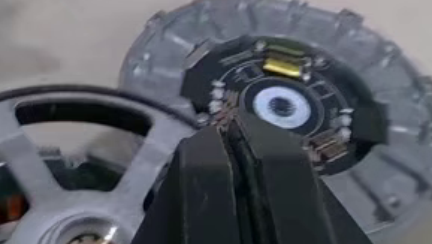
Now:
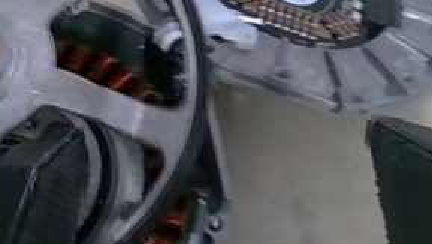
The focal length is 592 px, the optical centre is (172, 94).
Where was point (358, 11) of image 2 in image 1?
[346, 127]
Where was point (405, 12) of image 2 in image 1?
[392, 126]
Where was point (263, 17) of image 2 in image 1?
hidden
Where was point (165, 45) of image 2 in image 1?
moved
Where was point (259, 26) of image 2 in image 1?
hidden
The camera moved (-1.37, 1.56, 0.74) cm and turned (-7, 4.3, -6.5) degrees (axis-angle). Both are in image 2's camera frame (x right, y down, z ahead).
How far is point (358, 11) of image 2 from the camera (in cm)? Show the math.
In image 1: (346, 127)
Lens distortion: small
Without the rotation = (346, 127) rotated by (7, -4.3, 6.5) degrees = (298, 71)
Disparity in x = 298 - 358 = -60 px
Pixels from centre = 298 - 172 = 126 px
Depth = (focal length · move right - pixels from centre · move ahead) / disparity = (592 · (-1.37) - 126 · 0.74) / (-60) = (-811.04 - 93.24) / (-60) = -904.28 / (-60) = 15.1 cm
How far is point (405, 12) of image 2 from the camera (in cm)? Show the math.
In image 1: (392, 126)
Lens distortion: small
Without the rotation = (392, 126) rotated by (7, -4.3, 6.5) degrees = (342, 75)
Disparity in x = 342 - 405 = -63 px
Pixels from centre = 342 - 172 = 170 px
Depth = (focal length · move right - pixels from centre · move ahead) / disparity = (592 · (-1.37) - 170 · 0.74) / (-63) = (-811.04 - 125.8) / (-63) = -936.84 / (-63) = 14.9 cm
